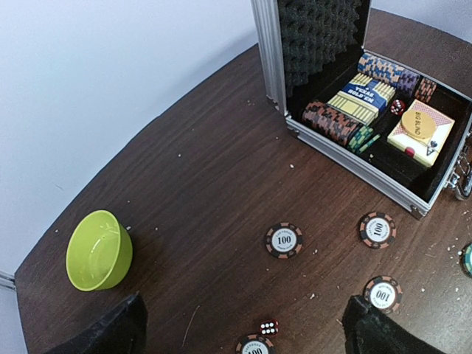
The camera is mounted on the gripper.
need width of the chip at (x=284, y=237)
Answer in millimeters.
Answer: 41 mm
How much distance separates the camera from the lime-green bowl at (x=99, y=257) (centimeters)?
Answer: 31.7 cm
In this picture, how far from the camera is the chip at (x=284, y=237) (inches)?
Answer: 10.3 in
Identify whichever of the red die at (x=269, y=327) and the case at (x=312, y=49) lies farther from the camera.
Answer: the case
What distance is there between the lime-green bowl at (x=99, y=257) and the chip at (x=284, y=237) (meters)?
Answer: 0.269 m
